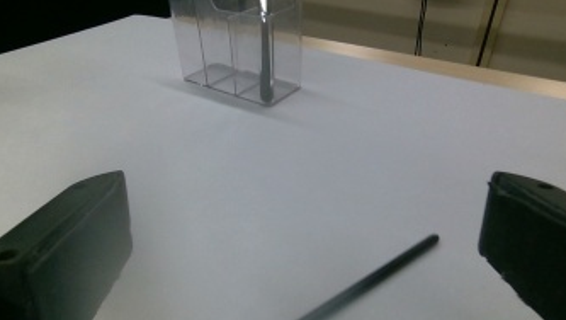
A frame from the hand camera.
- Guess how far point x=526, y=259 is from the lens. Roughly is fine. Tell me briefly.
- Roughly 3in from the viewpoint.
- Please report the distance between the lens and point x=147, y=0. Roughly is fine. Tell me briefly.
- Around 41in.
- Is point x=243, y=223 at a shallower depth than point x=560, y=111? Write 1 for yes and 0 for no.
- 1
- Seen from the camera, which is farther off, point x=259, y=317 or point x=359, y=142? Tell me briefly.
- Point x=359, y=142, I'd say.
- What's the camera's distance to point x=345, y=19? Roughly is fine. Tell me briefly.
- About 61in.
